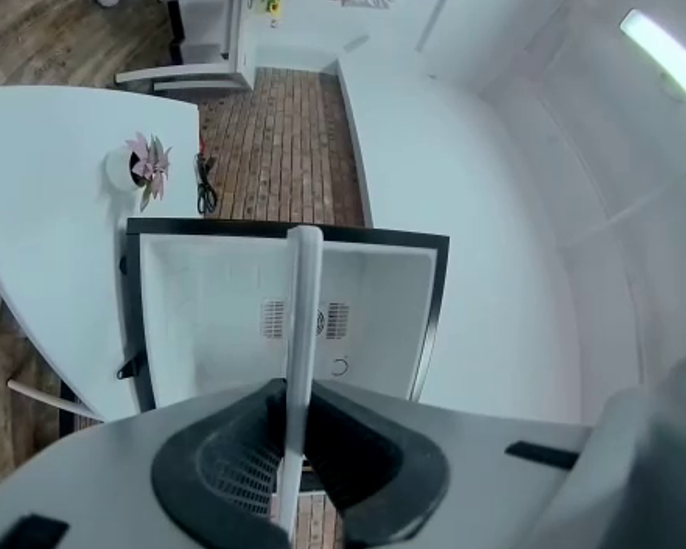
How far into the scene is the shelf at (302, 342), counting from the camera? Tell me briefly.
In camera coordinates, the shelf at (302, 342) has a depth of 8.7cm.
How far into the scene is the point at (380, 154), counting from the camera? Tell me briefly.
In camera coordinates, the point at (380, 154) has a depth of 125.5cm.
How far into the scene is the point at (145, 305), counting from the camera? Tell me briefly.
In camera coordinates, the point at (145, 305) has a depth of 23.4cm.
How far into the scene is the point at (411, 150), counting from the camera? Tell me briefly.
In camera coordinates, the point at (411, 150) has a depth of 135.1cm.
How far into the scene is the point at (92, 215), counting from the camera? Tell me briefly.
In camera coordinates, the point at (92, 215) has a depth of 16.9cm.
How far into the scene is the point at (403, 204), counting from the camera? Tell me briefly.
In camera coordinates, the point at (403, 204) has a depth of 118.0cm.
